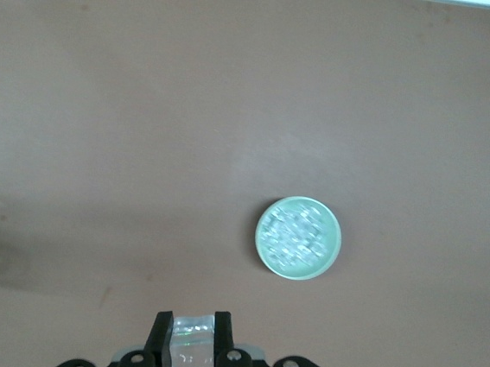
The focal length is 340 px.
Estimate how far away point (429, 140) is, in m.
0.572
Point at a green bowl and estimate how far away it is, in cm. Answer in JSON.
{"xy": [298, 238], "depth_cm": 56.2}
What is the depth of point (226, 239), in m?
0.591
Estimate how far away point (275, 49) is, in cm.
56.3
